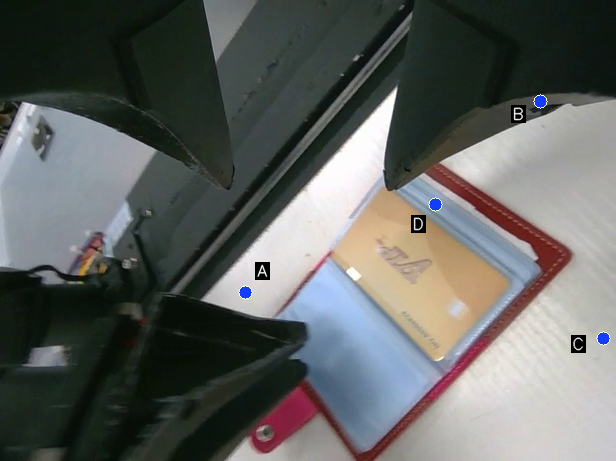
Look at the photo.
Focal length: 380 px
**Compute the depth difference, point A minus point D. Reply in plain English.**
Depth-wise, point A exceeds point D by 3.5 in.

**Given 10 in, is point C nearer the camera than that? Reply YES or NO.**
YES.

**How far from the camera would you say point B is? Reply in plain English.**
Point B has a depth from the camera of 2.5 in.

